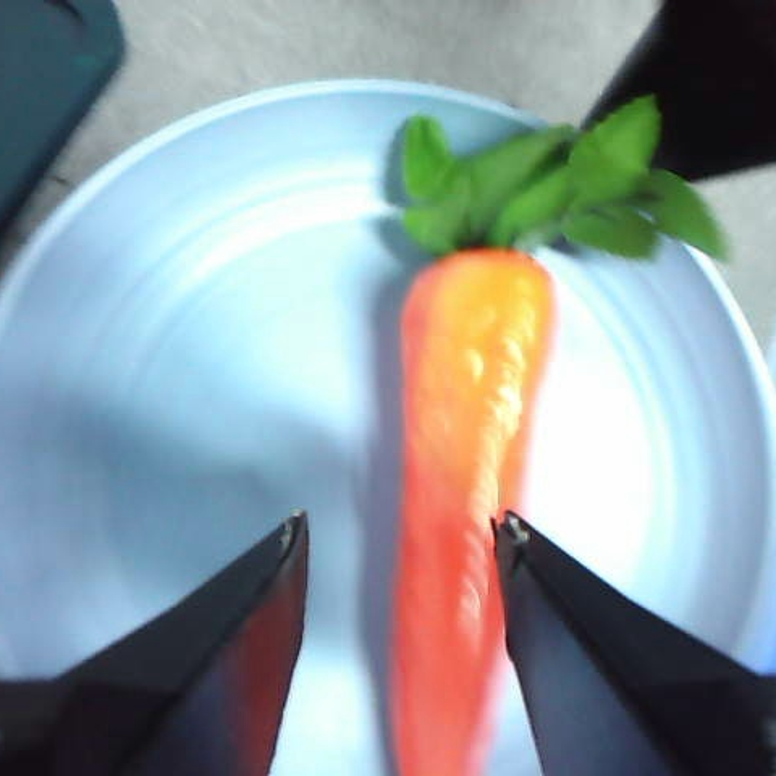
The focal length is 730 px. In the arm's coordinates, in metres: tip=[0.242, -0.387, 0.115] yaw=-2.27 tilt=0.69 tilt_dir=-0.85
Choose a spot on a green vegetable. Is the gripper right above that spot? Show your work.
Green vegetable: pixel (589, 186)
Where the gripper would land: (370, 575)
Offset right in the picture ≈ 0.063 m
Offset up in the picture ≈ 0.113 m
Picture right, in the arm's axes = (cos(yaw), sin(yaw)) = (cos(-2.27), sin(-2.27)) = (-0.644, -0.765)
Picture up, in the arm's axes = (-sin(yaw), cos(yaw)) = (0.765, -0.644)
Move = offset right × picture right + offset up × picture up = 0.063 × (-0.644, -0.765) + 0.113 × (0.765, -0.644) = (0.046, -0.121) m
Goal = tip + move = (0.242, -0.387) + (0.046, -0.121) = (0.288, -0.508) m
Distance to move = √(0.046² + (-0.121)²) = 0.129 m
Lined up (within 0.02 m)? 0.129 ≥ 0.02, so no
